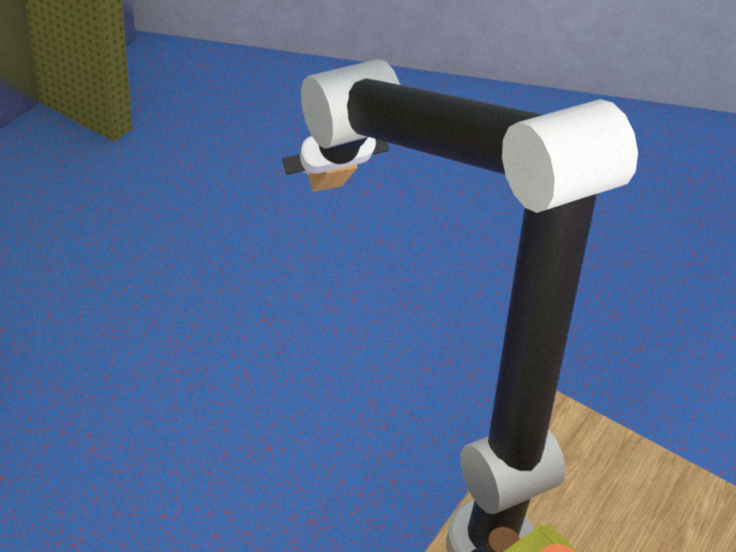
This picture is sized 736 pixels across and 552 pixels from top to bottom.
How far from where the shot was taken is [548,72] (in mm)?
3483

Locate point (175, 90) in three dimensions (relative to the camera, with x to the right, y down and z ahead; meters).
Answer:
(-0.561, -0.540, 3.360)

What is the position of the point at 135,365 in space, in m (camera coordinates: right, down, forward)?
(-0.530, 0.204, 2.638)

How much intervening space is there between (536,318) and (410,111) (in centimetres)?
22.2

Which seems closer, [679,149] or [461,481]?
[461,481]

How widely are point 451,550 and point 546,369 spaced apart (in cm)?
31.7

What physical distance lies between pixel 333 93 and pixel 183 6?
2.472m

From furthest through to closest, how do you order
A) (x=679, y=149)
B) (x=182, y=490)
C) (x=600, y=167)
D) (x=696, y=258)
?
(x=679, y=149), (x=696, y=258), (x=182, y=490), (x=600, y=167)

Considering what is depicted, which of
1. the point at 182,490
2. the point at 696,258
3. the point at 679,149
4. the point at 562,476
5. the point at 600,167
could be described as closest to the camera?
the point at 600,167

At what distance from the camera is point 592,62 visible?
135.40 inches

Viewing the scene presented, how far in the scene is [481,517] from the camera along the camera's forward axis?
1.234 m

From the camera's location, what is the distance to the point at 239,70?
3.451 m

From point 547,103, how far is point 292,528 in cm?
165.4

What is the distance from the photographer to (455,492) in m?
2.466

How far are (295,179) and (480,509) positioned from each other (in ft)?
6.533

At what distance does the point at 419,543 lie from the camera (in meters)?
2.372

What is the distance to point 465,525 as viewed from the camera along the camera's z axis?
1292mm

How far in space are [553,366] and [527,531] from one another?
303 millimetres

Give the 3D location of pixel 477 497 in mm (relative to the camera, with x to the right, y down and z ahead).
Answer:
(114, 229, 1198)

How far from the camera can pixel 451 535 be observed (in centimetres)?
128.3

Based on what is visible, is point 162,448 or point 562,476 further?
point 162,448

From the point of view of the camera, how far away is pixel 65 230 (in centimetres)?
292.3

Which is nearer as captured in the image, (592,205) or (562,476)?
(592,205)
